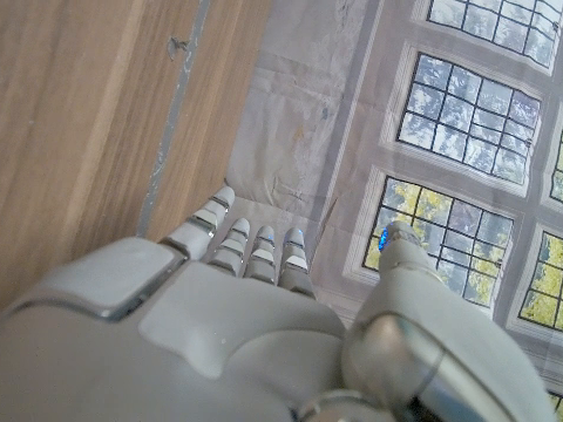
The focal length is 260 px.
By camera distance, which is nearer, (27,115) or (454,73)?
(27,115)

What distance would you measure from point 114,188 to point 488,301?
0.64 metres

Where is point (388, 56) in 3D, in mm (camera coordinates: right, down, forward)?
(205, -272, 511)

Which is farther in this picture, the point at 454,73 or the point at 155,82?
the point at 454,73

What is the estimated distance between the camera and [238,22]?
0.35 m

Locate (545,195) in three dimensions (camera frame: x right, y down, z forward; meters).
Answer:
(0.524, -0.028, 0.524)

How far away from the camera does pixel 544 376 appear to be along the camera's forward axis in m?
0.52

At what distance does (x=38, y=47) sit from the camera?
0.10 meters

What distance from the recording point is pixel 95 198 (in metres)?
0.16

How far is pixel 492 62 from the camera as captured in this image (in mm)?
523

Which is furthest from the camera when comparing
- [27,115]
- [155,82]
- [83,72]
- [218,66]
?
[218,66]

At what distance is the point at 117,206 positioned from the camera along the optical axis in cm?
18.1

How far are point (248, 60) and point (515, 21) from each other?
0.54 meters

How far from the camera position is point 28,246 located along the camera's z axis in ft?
0.39

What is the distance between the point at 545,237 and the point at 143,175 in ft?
2.33

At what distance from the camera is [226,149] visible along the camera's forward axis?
0.45m

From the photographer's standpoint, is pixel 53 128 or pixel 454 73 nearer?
pixel 53 128

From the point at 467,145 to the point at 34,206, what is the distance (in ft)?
2.04

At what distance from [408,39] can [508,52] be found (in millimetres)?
202

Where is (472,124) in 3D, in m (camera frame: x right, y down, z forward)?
(0.368, -0.153, 0.514)

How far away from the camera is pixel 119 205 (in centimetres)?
18.2

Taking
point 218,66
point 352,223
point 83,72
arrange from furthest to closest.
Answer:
point 352,223, point 218,66, point 83,72

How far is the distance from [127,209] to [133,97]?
0.239 feet
